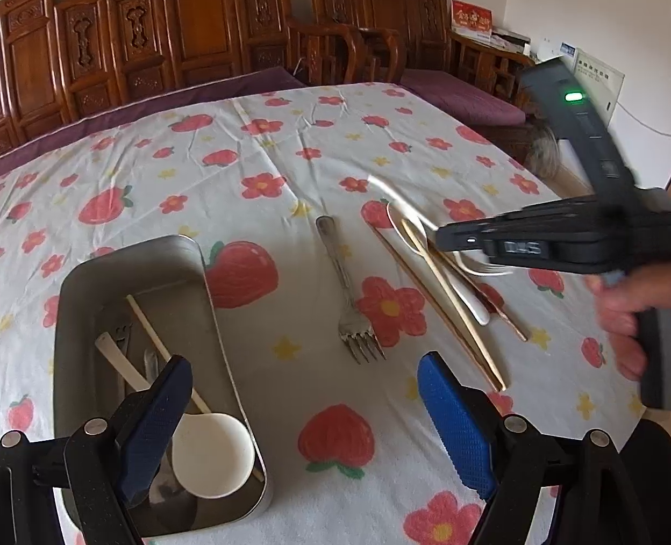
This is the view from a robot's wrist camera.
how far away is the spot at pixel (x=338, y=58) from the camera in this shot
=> 80.1 cm.
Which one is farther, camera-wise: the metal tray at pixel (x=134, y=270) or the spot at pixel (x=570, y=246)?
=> The metal tray at pixel (x=134, y=270).
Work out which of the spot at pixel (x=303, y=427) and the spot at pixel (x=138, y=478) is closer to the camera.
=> The spot at pixel (x=138, y=478).
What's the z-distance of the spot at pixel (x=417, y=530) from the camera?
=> 15.7 cm.
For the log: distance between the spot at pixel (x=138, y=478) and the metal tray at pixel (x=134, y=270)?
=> 22.0 cm.
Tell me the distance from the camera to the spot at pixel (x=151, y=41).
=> 84.6 cm.
